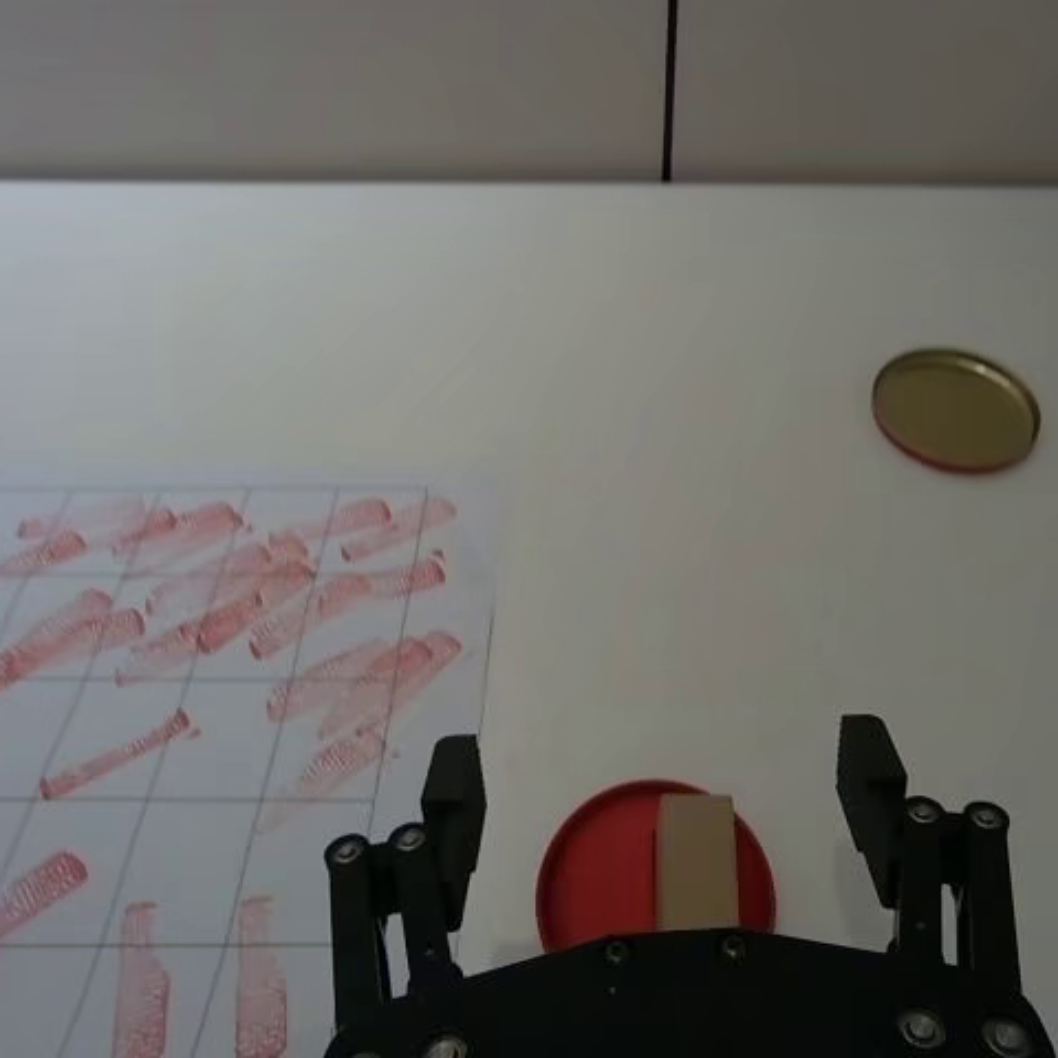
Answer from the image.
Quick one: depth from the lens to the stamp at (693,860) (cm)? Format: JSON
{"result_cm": 21.8}
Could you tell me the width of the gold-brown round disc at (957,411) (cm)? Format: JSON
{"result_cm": 6.5}
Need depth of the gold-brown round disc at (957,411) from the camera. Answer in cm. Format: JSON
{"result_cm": 34.0}
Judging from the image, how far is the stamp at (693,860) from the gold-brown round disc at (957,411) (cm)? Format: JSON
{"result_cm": 21.1}
